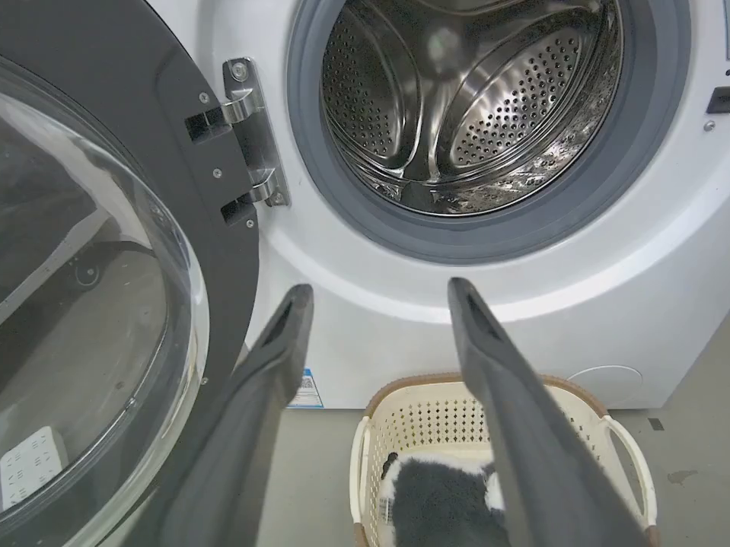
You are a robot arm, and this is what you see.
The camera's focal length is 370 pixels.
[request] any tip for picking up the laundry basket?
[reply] Lift it by the side handles
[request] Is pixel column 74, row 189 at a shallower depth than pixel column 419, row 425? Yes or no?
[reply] yes
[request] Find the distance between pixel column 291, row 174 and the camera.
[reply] about 41.9 cm
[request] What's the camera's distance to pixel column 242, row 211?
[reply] about 37.8 cm
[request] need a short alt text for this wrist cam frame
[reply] Gripper facing an open front-load washer
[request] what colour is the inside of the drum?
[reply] Metallic silver
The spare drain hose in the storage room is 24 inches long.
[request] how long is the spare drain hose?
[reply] The spare drain hose is 24 inches long.
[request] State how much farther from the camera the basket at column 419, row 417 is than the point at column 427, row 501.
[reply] about 12.9 cm
